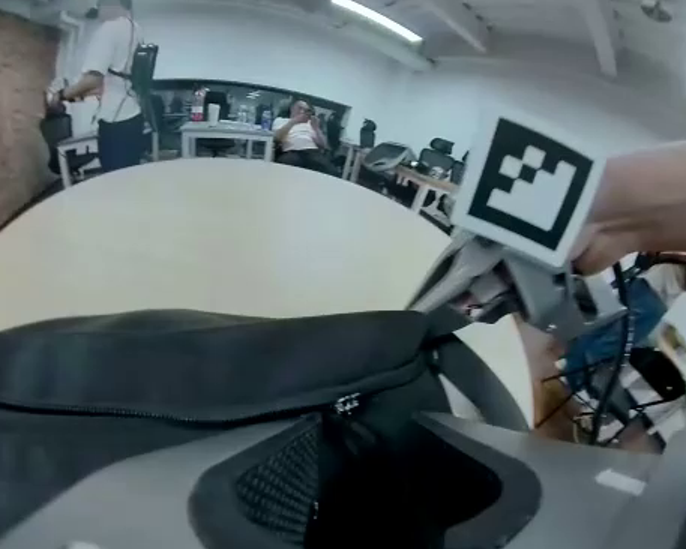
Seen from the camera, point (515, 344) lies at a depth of twenty-four centimetres.
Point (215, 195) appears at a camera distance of forty-three centimetres.
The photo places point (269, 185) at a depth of fifty-four centimetres.
